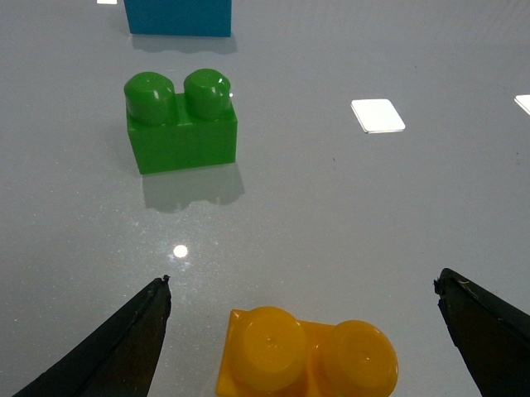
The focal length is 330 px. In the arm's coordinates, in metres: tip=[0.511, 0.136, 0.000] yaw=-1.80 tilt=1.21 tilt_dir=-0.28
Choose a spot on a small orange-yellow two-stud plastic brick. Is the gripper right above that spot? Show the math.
Small orange-yellow two-stud plastic brick: pixel (307, 356)
Going straight down, the gripper lands at: (280, 301)
Error right in the image ≈ 0.010 m
Error up in the image ≈ -0.017 m
Image right, in the arm's axes = (cos(yaw), sin(yaw)) = (cos(-1.80), sin(-1.80)) = (-0.227, -0.974)
Image up, in the arm's axes = (-sin(yaw), cos(yaw)) = (0.974, -0.227)
Move = error right × image right + error up × image up = 0.010 × (-0.227, -0.974) + (-0.017) × (0.974, -0.227) = (-0.019, -0.006) m
Target = tip + move = (0.511, 0.136) + (-0.019, -0.006) = (0.492, 0.130) m
Length of the move = √((-0.019)² + (-0.006)²) = 0.01992 m
Lined up (within 0.02 m)? 0.01992 < 0.02, so yes
